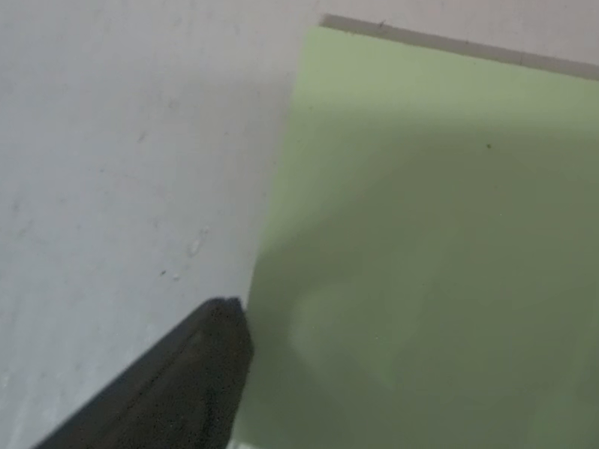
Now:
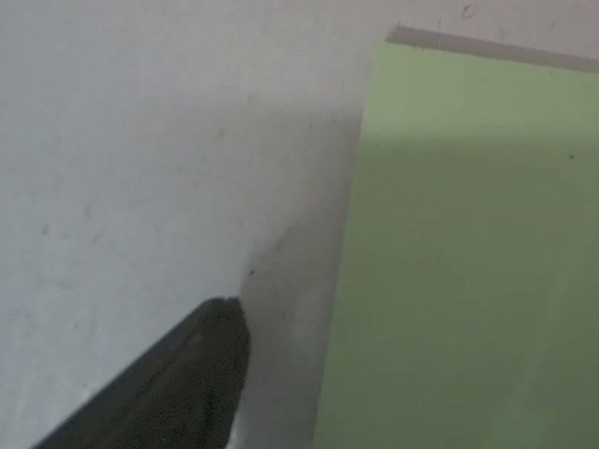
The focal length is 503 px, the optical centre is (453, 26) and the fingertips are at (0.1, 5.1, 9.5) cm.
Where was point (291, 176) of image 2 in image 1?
[207, 180]
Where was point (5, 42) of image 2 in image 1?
out of view
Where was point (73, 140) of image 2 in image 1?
[8, 136]
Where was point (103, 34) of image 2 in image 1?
[41, 35]
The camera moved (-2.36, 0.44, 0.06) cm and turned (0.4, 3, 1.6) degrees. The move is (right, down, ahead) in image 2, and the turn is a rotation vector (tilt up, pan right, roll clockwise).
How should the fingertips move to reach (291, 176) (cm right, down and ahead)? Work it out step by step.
Same point in image 1: (207, 180)
Lens distortion: small
Without the rotation = (207, 180) rotated by (-0.4, -3, -1.6) degrees = (178, 196)
Shift in x = 178 - 291 = -113 px
Pixels from centre = 178 - 453 = -275 px
Depth = (focal length · move right - pixels from centre · move ahead) / shift = (503 · (-2.36) - (-275) · 0.06) / (-113) = (-1187.08 - (-16.5)) / (-113) = -1170.58 / (-113) = 10.4 cm
Right of the camera ≈ -3.4 cm
Down from the camera ≈ 2.9 cm
Offset = (right, down, depth) - fingertips = (-3.4, 2.9, 10.4) - (0.1, 5.1, 9.5) = (-3.5, -2.2, 0.9) cm
Would the fingertips close on that exact spot? no
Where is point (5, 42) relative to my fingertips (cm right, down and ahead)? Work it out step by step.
Same point in image 1: out of view, so can't triangulate
Depth by eye ≈ 10.5 cm
Right of the camera = (x - centre x) · depth / focal length = (5 - 453) · 10.5 / 503 = -9.4 cm
Down from the camera = (y - centre y) · depth / focal length = (42 - 26) · 10.5 / 503 = 0.3 cm
Offset = (right, down, depth) - fingertips = (-9.4, 0.3, 10.5) - (0.1, 5.1, 9.5) = (-9.5, -4.8, 1.0) cm
Would the fingertips close on that exact spot? no
